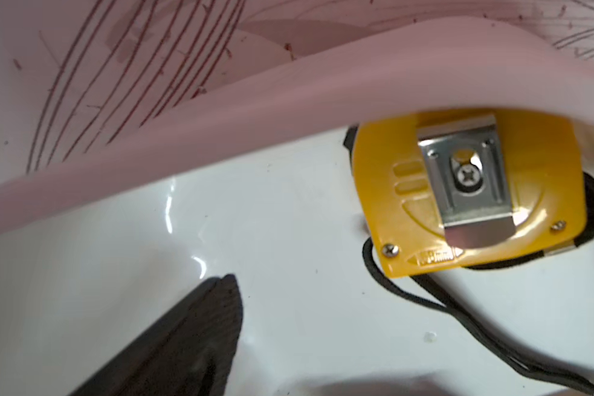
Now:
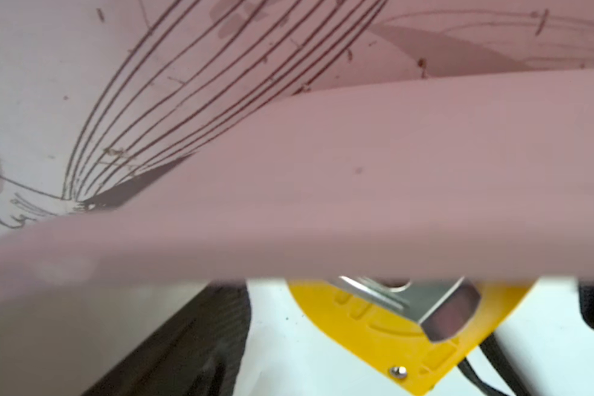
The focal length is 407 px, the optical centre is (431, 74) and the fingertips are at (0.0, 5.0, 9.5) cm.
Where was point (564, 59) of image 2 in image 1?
[399, 18]
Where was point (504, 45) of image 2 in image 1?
[348, 16]
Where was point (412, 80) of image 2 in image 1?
[284, 63]
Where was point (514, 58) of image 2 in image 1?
[360, 26]
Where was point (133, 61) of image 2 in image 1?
[54, 98]
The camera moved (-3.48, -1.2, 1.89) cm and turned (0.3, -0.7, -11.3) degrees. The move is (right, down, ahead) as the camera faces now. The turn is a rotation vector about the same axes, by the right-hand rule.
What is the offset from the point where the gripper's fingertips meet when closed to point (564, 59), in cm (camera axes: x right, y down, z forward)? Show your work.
Same point in image 1: (399, 18)
Lens distortion: small
Corrected for the turn = (399, 18) rotated by (-0.3, 0.7, 11.3) degrees = (415, 16)
Shift in x = 415 − 564 = -149 px
Pixels from centre = 415 − 431 = -16 px
Depth = (focal length × move right − pixels from centre × move ahead) ÷ shift = (407 × (-3.48) − (-16) × 1.89) ÷ (-149) = (-1416.36 − (-30.24)) ÷ (-149) = -1386.12 ÷ (-149) = 9.3 cm
Right of the camera = (x − centre x) × depth ÷ focal length = (564 − 431) × 9.3 ÷ 407 = 3.0 cm
Down from the camera = (y − centre y) × depth ÷ focal length = (59 − 74) × 9.3 ÷ 407 = -0.3 cm
From the fingertips = (right, down, depth) − fingertips = (3.0, -0.3, 9.3) − (0.0, 5.0, 9.5) = (3.0, -5.3, -0.2) cm
Is that point where the fingertips would close? no
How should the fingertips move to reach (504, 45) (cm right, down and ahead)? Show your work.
Same point in image 1: (348, 16)
Lens distortion: small
Corrected for the turn = (348, 16) rotated by (-0.3, 0.7, 11.3) degrees = (366, 4)
Shift in x = 366 − 504 = -138 px
Pixels from centre = 366 − 431 = -65 px
Depth = (focal length × move right − pixels from centre × move ahead) ÷ shift = (407 × (-3.48) − (-65) × 1.89) ÷ (-138) = (-1416.36 − (-122.85)) ÷ (-138) = -1293.51 ÷ (-138) = 9.4 cm
Right of the camera = (x − centre x) × depth ÷ focal length = (504 − 431) × 9.4 ÷ 407 = 1.7 cm
Down from the camera = (y − centre y) × depth ÷ focal length = (45 − 74) × 9.4 ÷ 407 = -0.7 cm
From the fingertips = (right, down, depth) − fingertips = (1.7, -0.7, 9.4) − (0.0, 5.0, 9.5) = (1.7, -5.7, -0.1) cm
Is that point where the fingertips would close? no
